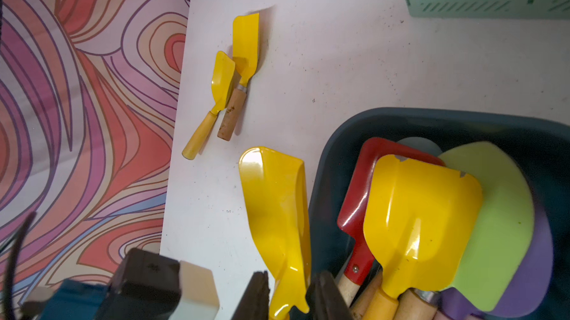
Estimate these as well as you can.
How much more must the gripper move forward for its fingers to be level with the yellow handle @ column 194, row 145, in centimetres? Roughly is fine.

About 32 centimetres, forward only.

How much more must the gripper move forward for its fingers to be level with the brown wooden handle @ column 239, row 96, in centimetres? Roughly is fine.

About 30 centimetres, forward only.

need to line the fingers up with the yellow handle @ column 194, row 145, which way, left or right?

It's left for the yellow handle @ column 194, row 145.

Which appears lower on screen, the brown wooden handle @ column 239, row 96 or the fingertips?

The fingertips are lower in the 2D image.

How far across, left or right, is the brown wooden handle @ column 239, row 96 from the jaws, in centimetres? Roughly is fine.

Estimate: 10 centimetres to the left.

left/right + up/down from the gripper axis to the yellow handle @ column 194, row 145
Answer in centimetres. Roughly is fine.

It's 20 centimetres to the left and 7 centimetres down.

